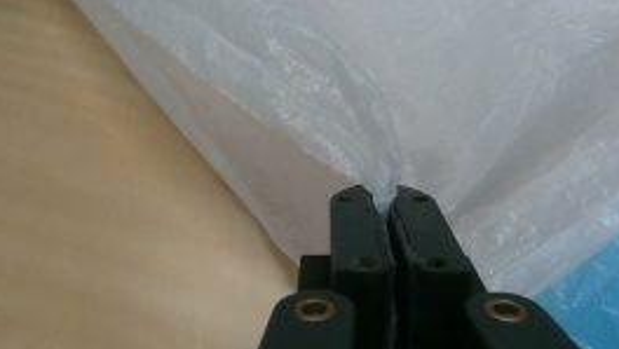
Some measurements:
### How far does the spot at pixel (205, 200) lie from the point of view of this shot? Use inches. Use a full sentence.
Seen from the camera, the spot at pixel (205, 200) lies at a depth of 5.8in.

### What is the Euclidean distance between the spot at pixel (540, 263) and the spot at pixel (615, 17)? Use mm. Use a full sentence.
Measured point to point, the spot at pixel (540, 263) and the spot at pixel (615, 17) are 120mm apart.

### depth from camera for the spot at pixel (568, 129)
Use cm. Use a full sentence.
From where the picture was taken, the spot at pixel (568, 129) is about 16.8cm away.

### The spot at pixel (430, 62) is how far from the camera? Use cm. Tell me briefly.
The spot at pixel (430, 62) is at a depth of 18.3cm.

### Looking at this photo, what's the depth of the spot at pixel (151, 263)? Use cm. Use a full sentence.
In this image, the depth of the spot at pixel (151, 263) is roughly 13.8cm.

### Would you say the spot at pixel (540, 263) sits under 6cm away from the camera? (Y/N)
N

